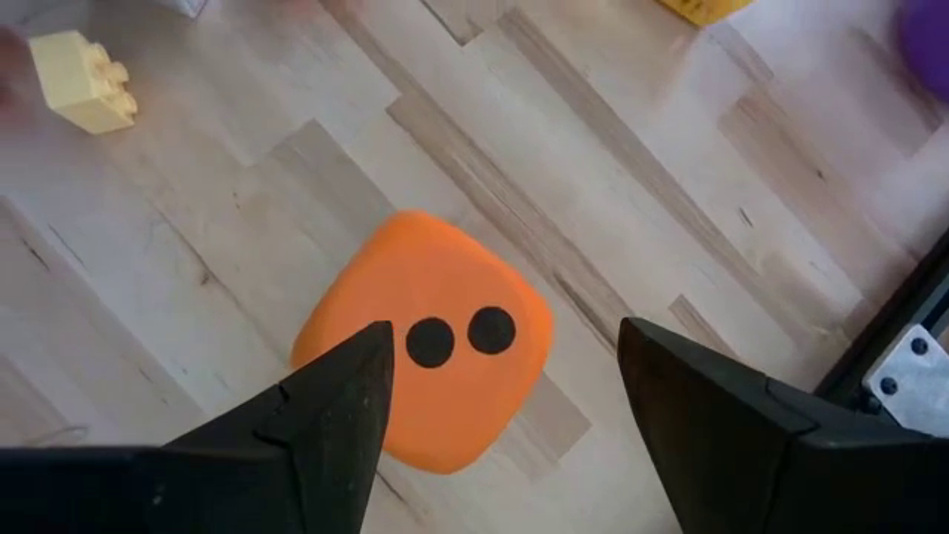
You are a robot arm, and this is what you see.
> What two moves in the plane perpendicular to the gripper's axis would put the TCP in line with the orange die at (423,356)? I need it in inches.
Shift 1.1 in left and 1.3 in down.
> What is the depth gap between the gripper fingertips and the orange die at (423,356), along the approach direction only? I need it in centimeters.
Still 5.1 cm.
